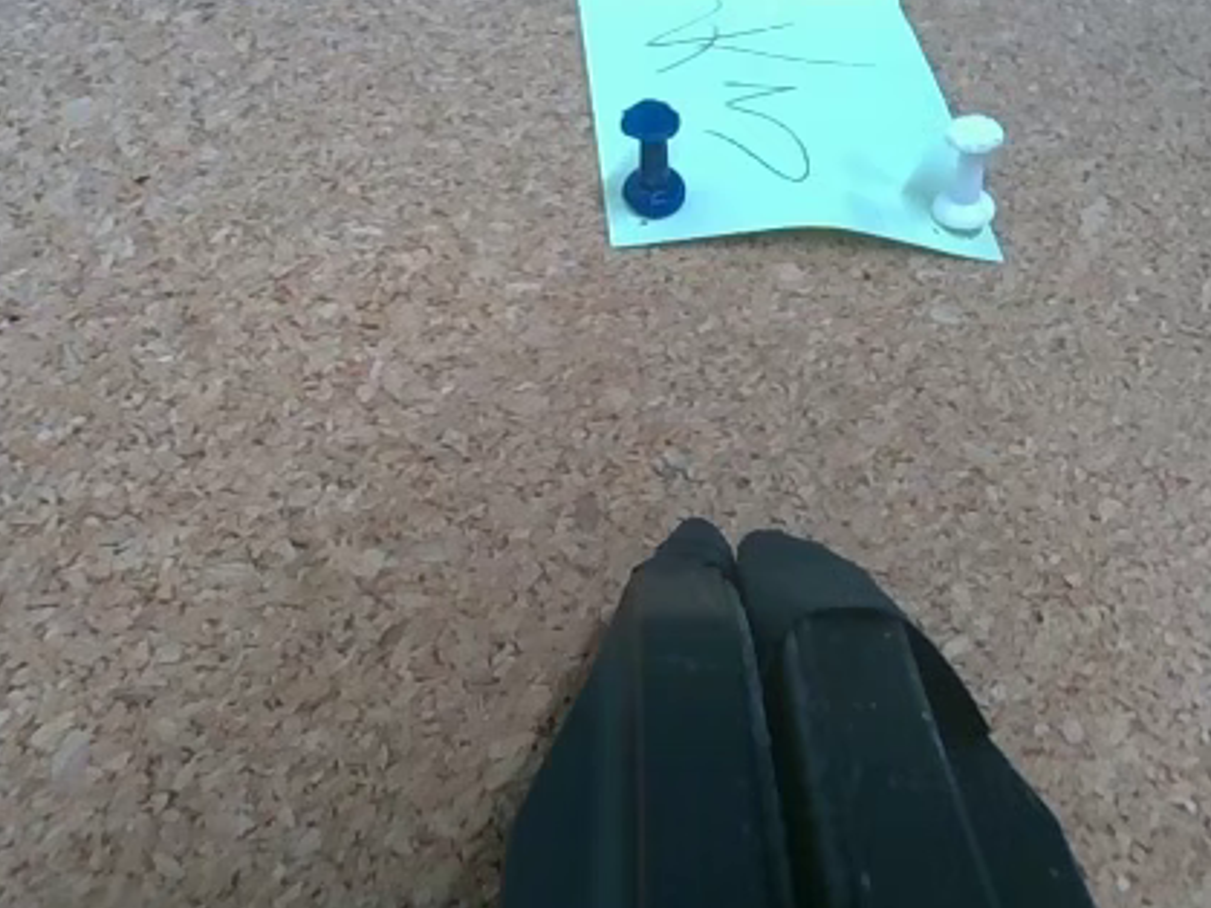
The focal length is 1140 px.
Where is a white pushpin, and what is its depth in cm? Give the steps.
Pixel: (963, 209)
Edge pixels: (959, 233), (977, 113)
Apparent size = sqrt((977 - 959)^2 + (233 - 113)^2) = 121 px
True size ≈ 1.5 cm
Depth = focal length * true size / apparent size = 1140 * 1.5 / 121 = 14.1 cm
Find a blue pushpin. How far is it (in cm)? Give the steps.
Pixel: (654, 186)
Edge pixels: (653, 99), (653, 218)
Apparent size = 218 - 99 = 119 px
True size ≈ 1.4 cm
Depth = focal length * true size / apparent size = 1140 * 1.4 / 119 = 13.4 cm
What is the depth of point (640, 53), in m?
0.16
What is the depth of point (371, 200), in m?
0.13
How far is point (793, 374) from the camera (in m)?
0.12
